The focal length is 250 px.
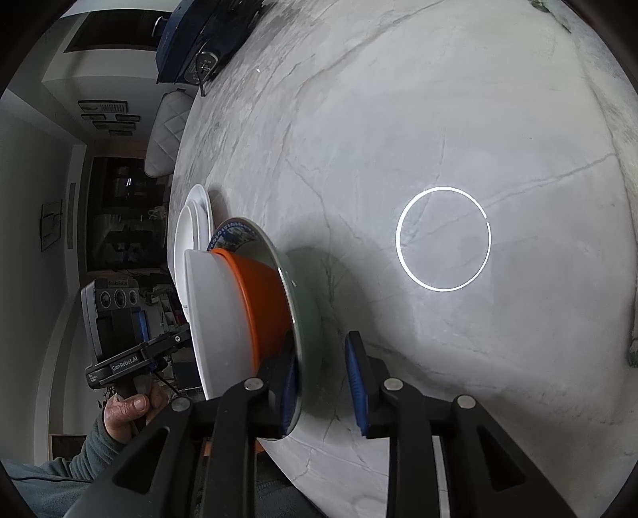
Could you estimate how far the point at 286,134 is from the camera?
182mm

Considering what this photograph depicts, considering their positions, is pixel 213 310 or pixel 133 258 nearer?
pixel 213 310

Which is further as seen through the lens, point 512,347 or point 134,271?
point 134,271

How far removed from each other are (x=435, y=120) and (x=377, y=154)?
0.04 meters

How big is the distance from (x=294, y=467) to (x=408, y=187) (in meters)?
0.27

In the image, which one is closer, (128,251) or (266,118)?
(266,118)

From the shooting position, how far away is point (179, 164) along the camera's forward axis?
1.956 ft

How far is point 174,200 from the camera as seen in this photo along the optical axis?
595 mm

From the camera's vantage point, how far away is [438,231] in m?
0.10

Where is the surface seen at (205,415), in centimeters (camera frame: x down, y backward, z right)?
(4.6, -6.4, -3.8)

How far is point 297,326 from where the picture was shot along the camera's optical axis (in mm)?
98

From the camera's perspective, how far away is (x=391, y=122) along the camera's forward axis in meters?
0.11

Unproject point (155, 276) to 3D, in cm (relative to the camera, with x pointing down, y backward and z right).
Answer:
(0.0, -395.4, -321.7)

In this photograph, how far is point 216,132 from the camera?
0.33 meters

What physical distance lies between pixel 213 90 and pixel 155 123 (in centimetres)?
77.4

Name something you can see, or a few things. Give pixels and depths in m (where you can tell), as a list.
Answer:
- dark blue bag (199,40)
- marble table (399,140): 0.109 m
- orange bowl (259,303): 0.107 m
- white bowl (215,319): 0.093 m

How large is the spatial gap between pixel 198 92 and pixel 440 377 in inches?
35.60

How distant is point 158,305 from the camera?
384.2 cm
